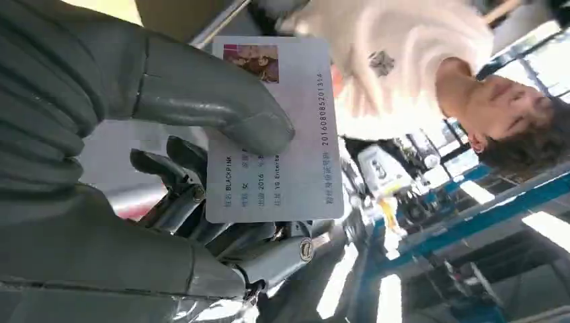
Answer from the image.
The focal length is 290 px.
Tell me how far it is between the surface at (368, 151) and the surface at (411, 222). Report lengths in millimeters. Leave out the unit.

531

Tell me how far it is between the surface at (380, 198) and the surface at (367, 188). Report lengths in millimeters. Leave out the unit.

93

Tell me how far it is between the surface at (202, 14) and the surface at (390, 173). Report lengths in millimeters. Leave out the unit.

1360

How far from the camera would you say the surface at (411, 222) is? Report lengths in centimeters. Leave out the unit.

176.1

